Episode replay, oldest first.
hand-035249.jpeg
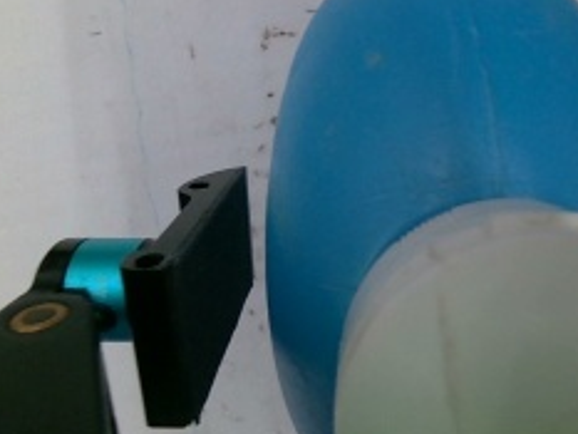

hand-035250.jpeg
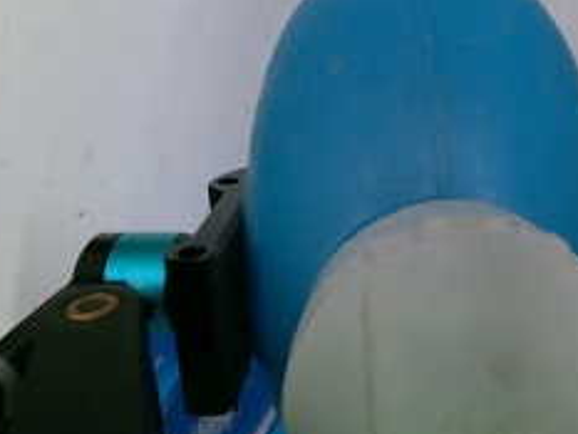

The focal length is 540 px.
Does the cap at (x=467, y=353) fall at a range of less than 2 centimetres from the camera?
no
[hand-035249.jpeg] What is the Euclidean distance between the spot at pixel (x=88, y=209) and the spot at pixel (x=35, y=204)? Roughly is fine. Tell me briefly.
Close to 2 centimetres.
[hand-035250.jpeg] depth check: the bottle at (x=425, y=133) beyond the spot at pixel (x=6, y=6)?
no
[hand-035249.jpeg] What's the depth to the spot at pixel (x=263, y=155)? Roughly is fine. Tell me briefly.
Roughly 23 centimetres from the viewpoint.
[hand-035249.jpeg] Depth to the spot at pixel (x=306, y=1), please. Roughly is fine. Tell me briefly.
The spot at pixel (x=306, y=1) sits about 22 centimetres away.
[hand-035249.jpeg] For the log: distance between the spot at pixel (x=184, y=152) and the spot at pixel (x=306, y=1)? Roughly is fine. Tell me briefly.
Roughly 8 centimetres in a straight line.
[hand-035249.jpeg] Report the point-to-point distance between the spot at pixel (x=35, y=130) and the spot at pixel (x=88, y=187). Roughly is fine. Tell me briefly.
Approximately 3 centimetres.
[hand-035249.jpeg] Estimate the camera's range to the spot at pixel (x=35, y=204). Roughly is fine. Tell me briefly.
The depth is 24 centimetres.
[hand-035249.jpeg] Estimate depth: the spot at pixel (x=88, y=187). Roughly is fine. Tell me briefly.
Estimated at 24 centimetres.
